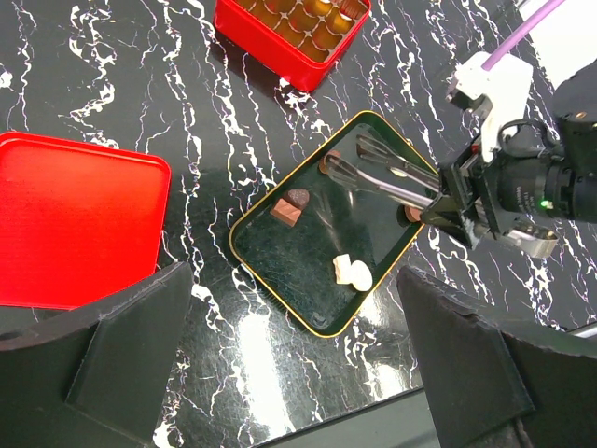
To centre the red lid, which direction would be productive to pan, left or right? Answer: Left.
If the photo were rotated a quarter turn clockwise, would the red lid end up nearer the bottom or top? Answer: Top.
